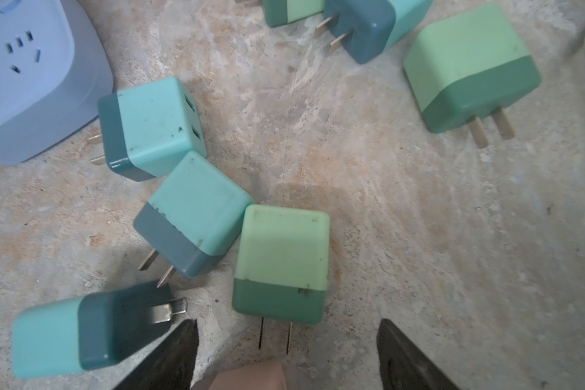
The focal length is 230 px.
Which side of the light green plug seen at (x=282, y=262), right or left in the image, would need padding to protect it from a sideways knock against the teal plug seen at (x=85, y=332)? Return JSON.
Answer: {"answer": "left"}
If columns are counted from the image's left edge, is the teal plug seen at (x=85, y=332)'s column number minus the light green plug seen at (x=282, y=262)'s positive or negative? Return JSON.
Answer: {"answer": "negative"}
